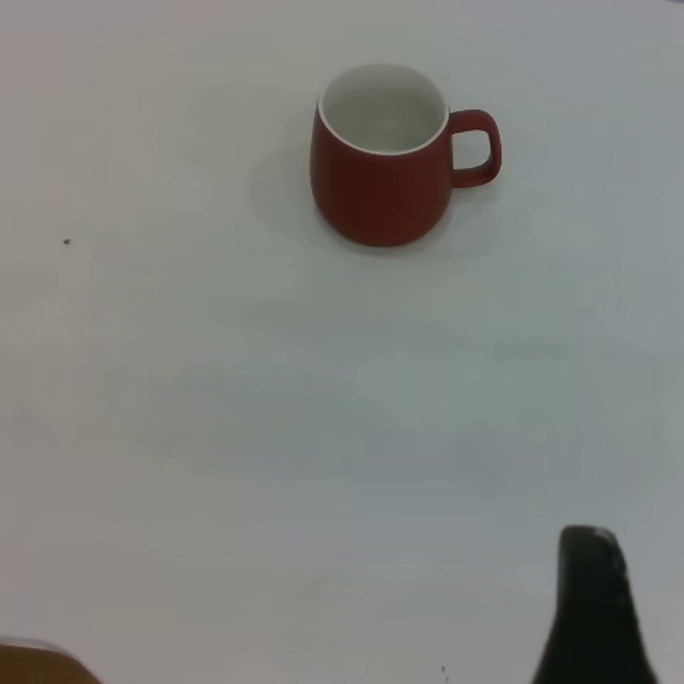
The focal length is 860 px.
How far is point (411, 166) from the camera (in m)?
0.519
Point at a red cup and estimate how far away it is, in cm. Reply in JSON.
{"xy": [385, 177], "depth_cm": 52.1}
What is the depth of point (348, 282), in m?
0.554
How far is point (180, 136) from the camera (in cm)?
60.6
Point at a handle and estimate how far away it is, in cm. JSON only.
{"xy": [473, 120], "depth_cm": 56.8}
